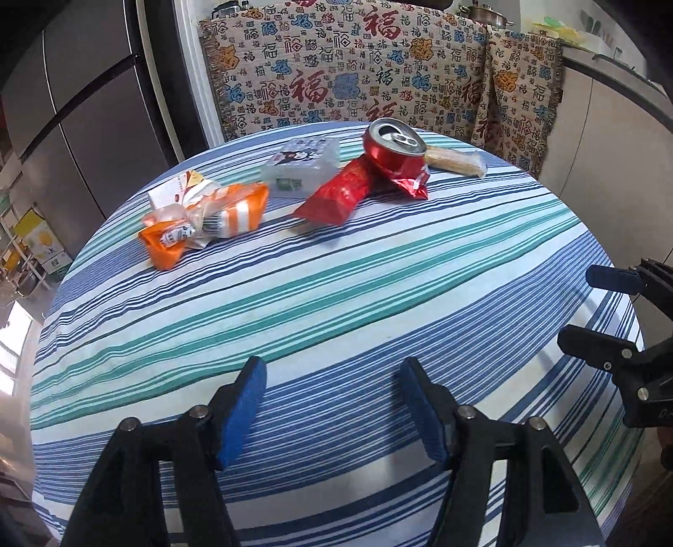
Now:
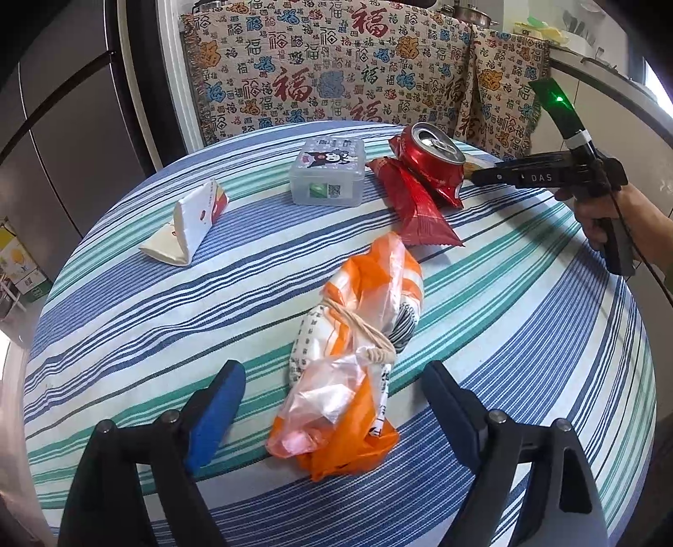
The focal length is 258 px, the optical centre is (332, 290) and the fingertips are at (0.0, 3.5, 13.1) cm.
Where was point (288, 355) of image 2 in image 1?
[221, 313]
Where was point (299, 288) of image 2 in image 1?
[246, 263]
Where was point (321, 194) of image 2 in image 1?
[286, 187]
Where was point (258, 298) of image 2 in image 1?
[215, 269]
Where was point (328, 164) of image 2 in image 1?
[292, 162]
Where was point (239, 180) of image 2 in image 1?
[234, 176]
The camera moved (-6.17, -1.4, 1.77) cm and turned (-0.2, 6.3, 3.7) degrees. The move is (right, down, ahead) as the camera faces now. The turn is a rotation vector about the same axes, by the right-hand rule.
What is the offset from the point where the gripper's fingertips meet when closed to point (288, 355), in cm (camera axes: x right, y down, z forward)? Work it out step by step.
Match in image 1: (221, 313)
Lens distortion: too large to triangulate
Depth by eye ~ 12.4 cm
Right of the camera = (x - centre x) * depth / focal length = (288 - 332) * 12.4 / 258 = -2.1 cm
Down from the camera = (y - centre y) * depth / focal length = (355 - 290) * 12.4 / 258 = 3.1 cm
From the fingertips = (right, down, depth) - fingertips = (-2.1, 3.1, 12.4) - (0.0, 3.5, 13.1) = (-2.1, -0.4, -0.7) cm
If I closed now, would that point be between the fingertips? maybe
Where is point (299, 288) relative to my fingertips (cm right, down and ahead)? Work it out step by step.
Match in image 1: (246, 263)
Lens distortion: small
Corrected for the turn = (246, 263) rotated by (0.2, -6.3, -3.7) degrees = (211, 268)
Parallax in x = 211 - 299 = -88 px
Pixels from centre = 211 - 332 = -121 px
Depth = (focal length * move right - pixels from centre * move ahead) / parallax = (258 * (-6.17) - (-121) * 1.77) / (-88) = (-1591.86 - (-214.17)) / (-88) = -1377.69 / (-88) = 15.7 cm
Right of the camera = (x - centre x) * depth / focal length = (299 - 332) * 15.7 / 258 = -2.0 cm
Down from the camera = (y - centre y) * depth / focal length = (288 - 290) * 15.7 / 258 = -0.1 cm
From the fingertips = (right, down, depth) - fingertips = (-2.0, -0.1, 15.7) - (0.0, 3.5, 13.1) = (-2.0, -3.6, 2.6) cm
If I closed now, would that point be between the fingertips? no
